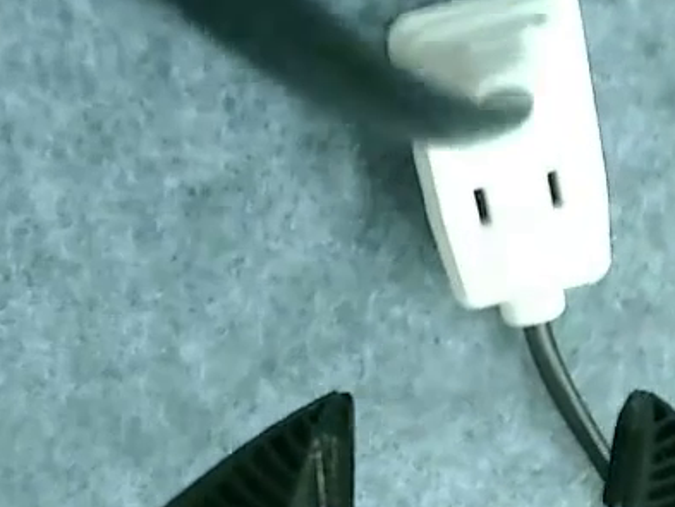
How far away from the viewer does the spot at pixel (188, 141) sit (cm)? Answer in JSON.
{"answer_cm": 14.1}
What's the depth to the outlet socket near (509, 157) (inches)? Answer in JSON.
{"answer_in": 4.7}
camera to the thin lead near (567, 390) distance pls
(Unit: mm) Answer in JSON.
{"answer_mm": 152}
